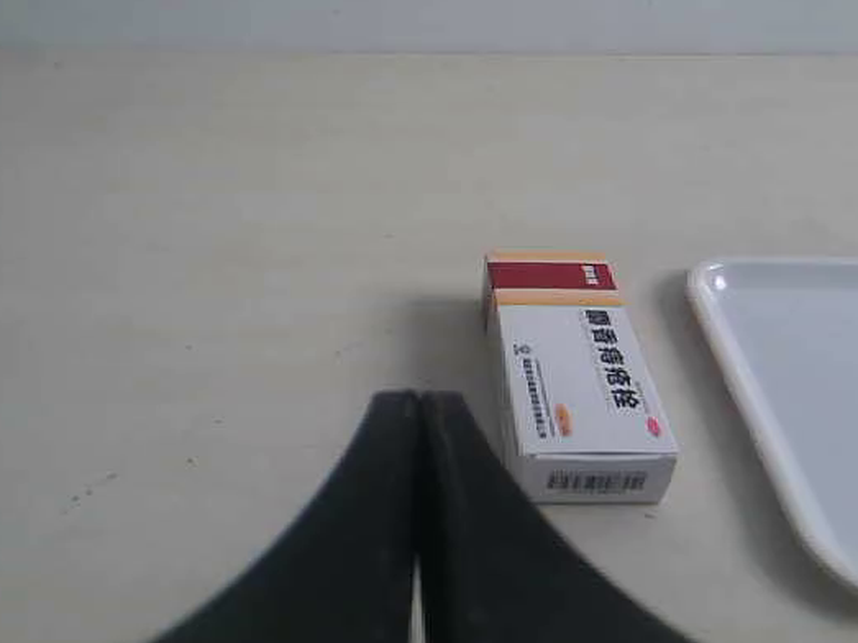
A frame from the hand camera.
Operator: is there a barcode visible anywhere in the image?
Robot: Yes, there is a barcode visible.
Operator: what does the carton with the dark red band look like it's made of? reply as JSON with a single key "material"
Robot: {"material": "cardboard"}
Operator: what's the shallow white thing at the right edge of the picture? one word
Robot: Tray
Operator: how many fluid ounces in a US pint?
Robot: 16 fluid ounces
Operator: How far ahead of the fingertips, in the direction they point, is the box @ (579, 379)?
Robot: 7.4 in
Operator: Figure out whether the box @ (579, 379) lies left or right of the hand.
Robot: Right
